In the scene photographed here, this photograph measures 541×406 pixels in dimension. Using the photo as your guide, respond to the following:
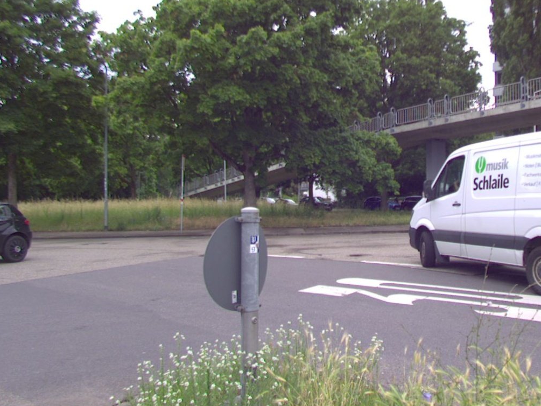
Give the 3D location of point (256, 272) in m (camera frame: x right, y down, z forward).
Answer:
(-0.23, 1.28, 10.37)

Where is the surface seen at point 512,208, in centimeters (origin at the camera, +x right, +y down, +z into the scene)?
(366, 9, 771)

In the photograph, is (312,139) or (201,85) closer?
(201,85)

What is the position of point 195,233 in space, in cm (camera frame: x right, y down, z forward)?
(-308, 127, 2369)

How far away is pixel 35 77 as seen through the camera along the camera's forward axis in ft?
78.2

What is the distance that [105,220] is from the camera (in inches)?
990

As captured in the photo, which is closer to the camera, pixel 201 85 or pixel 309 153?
pixel 201 85

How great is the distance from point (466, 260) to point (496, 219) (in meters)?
1.13

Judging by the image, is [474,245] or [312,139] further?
[312,139]

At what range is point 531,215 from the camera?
24.0 ft

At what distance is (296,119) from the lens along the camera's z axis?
24.8 m

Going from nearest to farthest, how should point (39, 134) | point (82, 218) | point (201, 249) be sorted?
point (201, 249)
point (39, 134)
point (82, 218)

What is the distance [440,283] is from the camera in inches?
336

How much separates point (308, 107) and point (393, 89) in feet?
56.0

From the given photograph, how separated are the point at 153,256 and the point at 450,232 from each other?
25.1ft

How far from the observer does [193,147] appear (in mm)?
26221

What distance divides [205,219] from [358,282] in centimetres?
1967

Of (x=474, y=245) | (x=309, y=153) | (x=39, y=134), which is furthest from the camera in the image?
(x=39, y=134)

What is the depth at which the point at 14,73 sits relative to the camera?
2529 cm

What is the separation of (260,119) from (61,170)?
9148 mm

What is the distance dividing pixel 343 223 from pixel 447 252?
15873 millimetres

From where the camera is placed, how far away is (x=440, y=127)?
27.0 metres

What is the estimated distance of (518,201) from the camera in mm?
7575
